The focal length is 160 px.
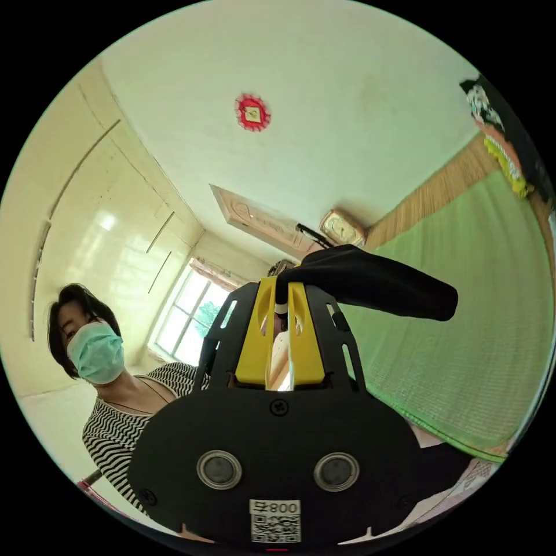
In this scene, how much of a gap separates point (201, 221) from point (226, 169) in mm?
2246

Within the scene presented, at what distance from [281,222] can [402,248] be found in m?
1.508

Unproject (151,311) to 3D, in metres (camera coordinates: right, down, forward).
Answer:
(-2.942, 0.670, 2.981)

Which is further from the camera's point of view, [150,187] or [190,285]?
[190,285]

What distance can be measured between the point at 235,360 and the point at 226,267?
3.668 m

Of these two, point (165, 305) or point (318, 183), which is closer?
point (318, 183)

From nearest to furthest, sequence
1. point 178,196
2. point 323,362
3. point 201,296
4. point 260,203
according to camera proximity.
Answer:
point 323,362 → point 260,203 → point 178,196 → point 201,296

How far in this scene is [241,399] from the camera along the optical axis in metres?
0.046

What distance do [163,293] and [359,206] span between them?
4007 mm

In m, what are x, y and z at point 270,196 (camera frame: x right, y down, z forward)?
(-0.099, -0.820, 1.430)

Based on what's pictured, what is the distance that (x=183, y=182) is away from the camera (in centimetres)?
189.0

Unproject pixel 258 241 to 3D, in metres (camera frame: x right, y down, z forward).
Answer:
(-0.398, -0.704, 2.734)

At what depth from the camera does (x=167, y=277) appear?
3135 mm

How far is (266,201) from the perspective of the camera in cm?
154.0

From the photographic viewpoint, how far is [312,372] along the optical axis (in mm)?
61

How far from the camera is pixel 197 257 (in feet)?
11.393

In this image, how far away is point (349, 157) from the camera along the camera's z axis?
2.364ft

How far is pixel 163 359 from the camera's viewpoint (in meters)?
2.998

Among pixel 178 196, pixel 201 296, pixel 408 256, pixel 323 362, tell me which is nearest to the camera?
pixel 323 362

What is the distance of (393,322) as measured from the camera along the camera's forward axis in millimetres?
503

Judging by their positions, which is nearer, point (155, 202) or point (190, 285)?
point (155, 202)

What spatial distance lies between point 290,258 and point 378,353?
229.2cm

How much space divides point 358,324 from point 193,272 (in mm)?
3854
